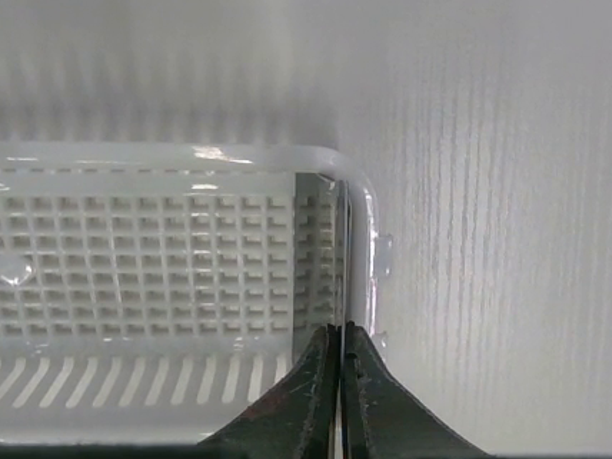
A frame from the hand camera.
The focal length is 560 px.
Depth comparison between the spot at (269,160) and the spot at (309,435): which is farther? Answer in a sentence.
Of the spot at (269,160) and the spot at (309,435), the camera is farther from the spot at (269,160).

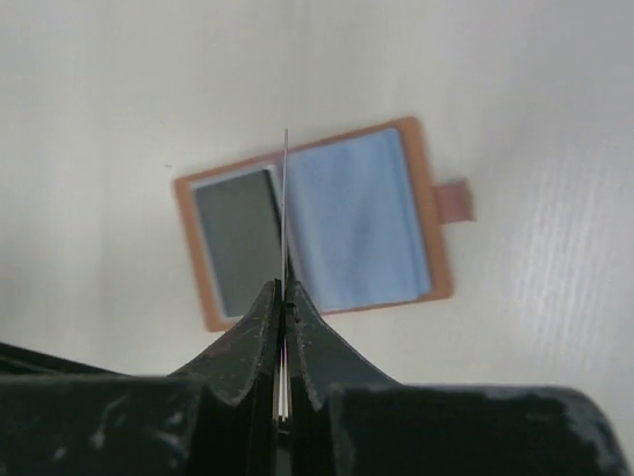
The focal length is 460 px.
Depth comparison between the spot at (499,309) and the spot at (48,112): which is farther? Answer in a sentence.
Of the spot at (499,309) and the spot at (48,112), the camera is farther from the spot at (48,112).

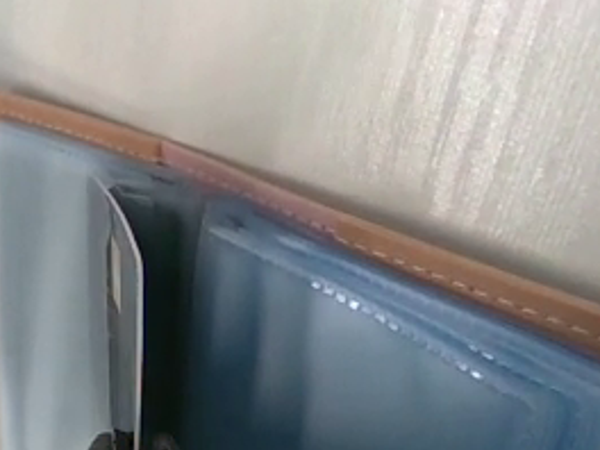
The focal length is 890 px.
Depth comparison between the spot at (94,394) and the spot at (221,232): which is farther? Answer in a sentence.
Of the spot at (94,394) and the spot at (221,232), the camera is farther from the spot at (94,394).

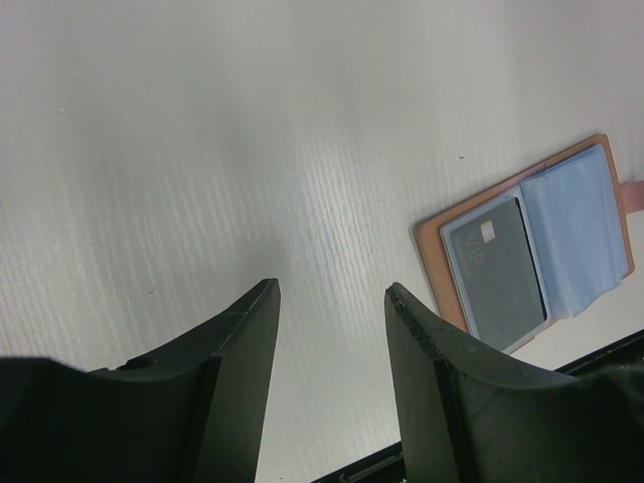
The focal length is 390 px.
Depth comparison between the spot at (300,32) and the spot at (599,173): which is farther? Answer in a sentence.
Of the spot at (300,32) and the spot at (599,173), the camera is farther from the spot at (599,173).

